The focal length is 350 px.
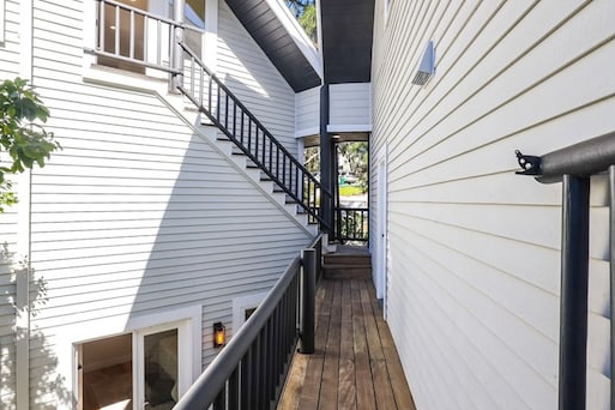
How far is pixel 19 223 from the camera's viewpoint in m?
4.13

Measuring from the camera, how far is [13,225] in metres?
4.10

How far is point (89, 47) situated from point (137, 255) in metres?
2.74

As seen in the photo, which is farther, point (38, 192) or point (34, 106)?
point (38, 192)

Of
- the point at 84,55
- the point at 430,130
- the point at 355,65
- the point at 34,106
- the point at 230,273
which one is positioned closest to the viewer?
the point at 430,130

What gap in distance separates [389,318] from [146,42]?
5107 millimetres

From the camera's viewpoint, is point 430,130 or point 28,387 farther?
point 28,387

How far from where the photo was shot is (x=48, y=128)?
14.3 feet

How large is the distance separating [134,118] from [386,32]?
138 inches

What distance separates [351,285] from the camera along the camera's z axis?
596cm

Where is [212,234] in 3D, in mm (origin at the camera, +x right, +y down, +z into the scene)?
(-1445, 461, 5500)

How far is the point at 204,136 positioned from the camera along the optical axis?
18.0ft

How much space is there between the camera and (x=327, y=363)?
10.1ft

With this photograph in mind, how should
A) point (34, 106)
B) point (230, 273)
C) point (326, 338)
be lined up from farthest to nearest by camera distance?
1. point (230, 273)
2. point (326, 338)
3. point (34, 106)

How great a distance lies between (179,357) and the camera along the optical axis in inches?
209

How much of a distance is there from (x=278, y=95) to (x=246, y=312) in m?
4.65

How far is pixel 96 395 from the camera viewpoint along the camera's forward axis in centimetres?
588

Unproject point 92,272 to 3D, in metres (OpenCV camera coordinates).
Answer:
(-2.66, 0.85, 4.51)

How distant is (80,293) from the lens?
14.5 ft

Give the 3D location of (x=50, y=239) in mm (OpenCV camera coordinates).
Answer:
(-2996, 410, 4280)

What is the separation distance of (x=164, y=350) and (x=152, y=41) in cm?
522

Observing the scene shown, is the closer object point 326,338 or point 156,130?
point 326,338

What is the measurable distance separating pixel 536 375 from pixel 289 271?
204 cm
